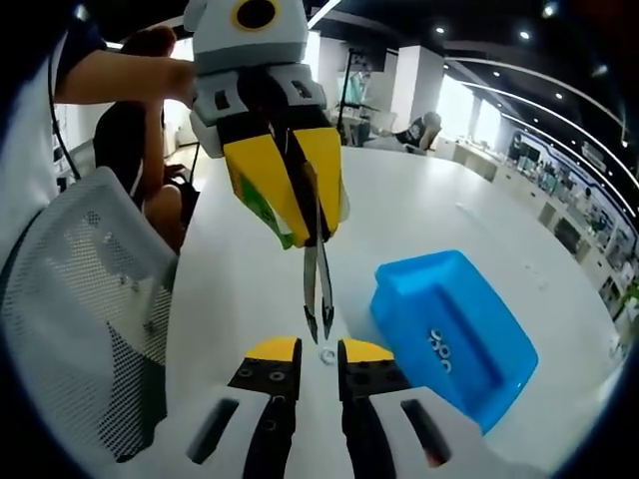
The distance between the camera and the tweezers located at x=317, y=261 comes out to 8.2 cm.
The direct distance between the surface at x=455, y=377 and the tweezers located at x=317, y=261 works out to 18.3 cm.
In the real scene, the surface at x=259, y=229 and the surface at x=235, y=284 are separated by 10.2 cm, point to point.
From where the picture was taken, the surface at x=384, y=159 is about 66.2 cm away.
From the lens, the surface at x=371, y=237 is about 29.8 cm away.
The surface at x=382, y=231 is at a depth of 31.3 cm.
